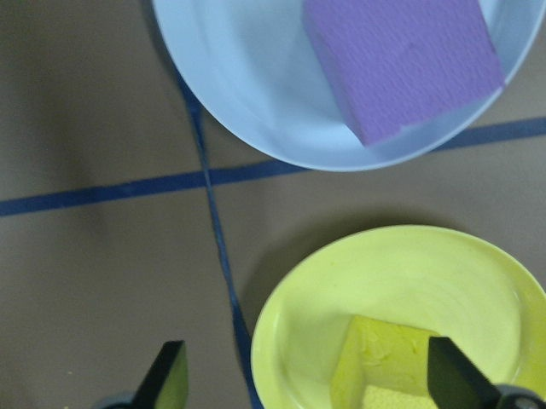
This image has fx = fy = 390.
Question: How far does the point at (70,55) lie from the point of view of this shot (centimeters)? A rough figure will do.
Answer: around 23 cm

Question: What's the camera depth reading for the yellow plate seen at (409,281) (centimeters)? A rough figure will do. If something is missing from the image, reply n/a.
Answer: around 27 cm

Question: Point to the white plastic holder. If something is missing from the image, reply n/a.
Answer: n/a

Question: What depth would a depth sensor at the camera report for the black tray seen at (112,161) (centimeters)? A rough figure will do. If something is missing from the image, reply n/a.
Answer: n/a

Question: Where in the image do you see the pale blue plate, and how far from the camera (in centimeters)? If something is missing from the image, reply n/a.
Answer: (256,94), 23 cm

